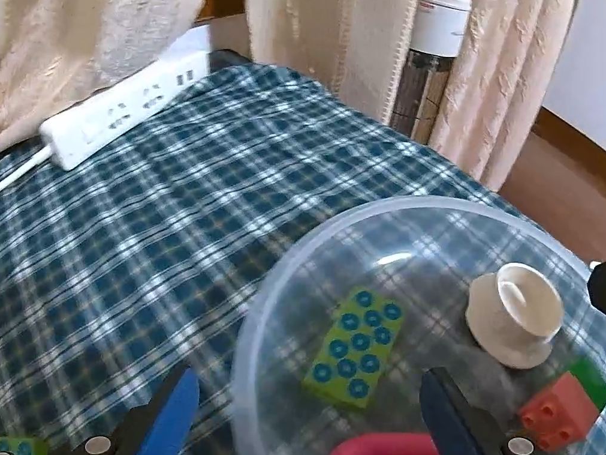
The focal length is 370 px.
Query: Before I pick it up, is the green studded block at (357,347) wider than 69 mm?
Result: Nope
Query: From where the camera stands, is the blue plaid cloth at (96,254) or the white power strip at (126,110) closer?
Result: blue plaid cloth
